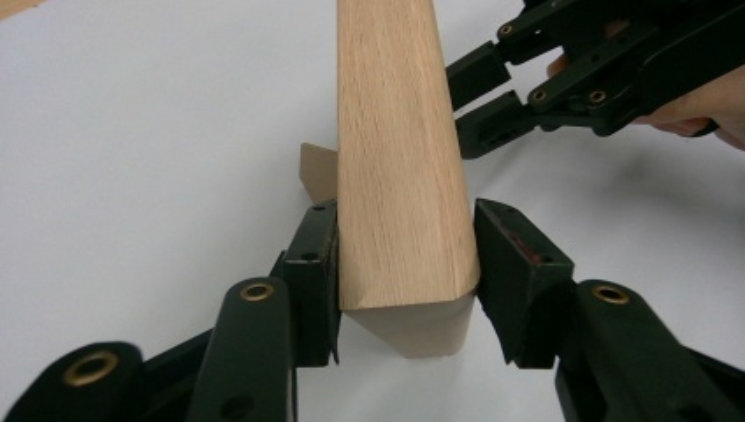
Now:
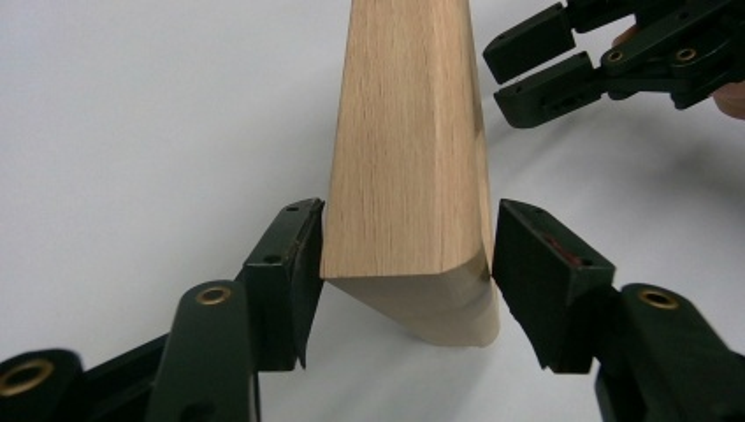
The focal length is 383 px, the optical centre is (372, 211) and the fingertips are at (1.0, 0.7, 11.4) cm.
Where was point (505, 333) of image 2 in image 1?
[471, 337]
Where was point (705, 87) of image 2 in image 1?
[622, 120]
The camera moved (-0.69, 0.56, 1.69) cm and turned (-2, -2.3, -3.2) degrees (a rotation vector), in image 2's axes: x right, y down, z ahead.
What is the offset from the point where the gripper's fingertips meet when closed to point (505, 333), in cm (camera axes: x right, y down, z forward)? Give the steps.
In image 1: (471, 337)
Lens distortion: small
With the camera's turn undone = (471, 337) rotated by (2, 2.3, 3.2) degrees = (480, 329)
Shift in x = 480 - 505 = -25 px
Pixels from centre = 480 - 372 = 108 px
Depth = (focal length * move right - pixels from centre * move ahead) / shift = (383 * (-0.69) - 108 * 1.69) / (-25) = (-264.27 - 182.52) / (-25) = -446.79 / (-25) = 17.9 cm
Right of the camera = (x - centre x) * depth / focal length = (505 - 372) * 17.9 / 383 = 6.2 cm
Down from the camera = (y - centre y) * depth / focal length = (333 - 211) * 17.9 / 383 = 5.7 cm
From the fingertips = (right, down, depth) - fingertips = (6.2, 5.7, 17.9) - (1.0, 0.7, 11.4) = (5.2, 5.0, 6.5) cm
Between the fingers? no
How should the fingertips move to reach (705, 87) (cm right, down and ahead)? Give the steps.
In image 1: (622, 120)
Lens distortion: small
With the camera's turn undone = (622, 120) rotated by (2, 2.3, 3.2) degrees = (652, 118)
Shift in x = 652 - 705 = -53 px
Pixels from centre = 652 - 372 = 280 px
Depth = (focal length * move right - pixels from centre * move ahead) / shift = (383 * (-0.69) - 280 * 1.69) / (-53) = (-264.27 - 473.2) / (-53) = -737.47 / (-53) = 13.9 cm
Right of the camera ≈ 12.2 cm
Down from the camera ≈ -4.6 cm
From the fingertips = (right, down, depth) - fingertips = (12.2, -4.6, 13.9) - (1.0, 0.7, 11.4) = (11.2, -5.3, 2.5) cm
Between the fingers? no
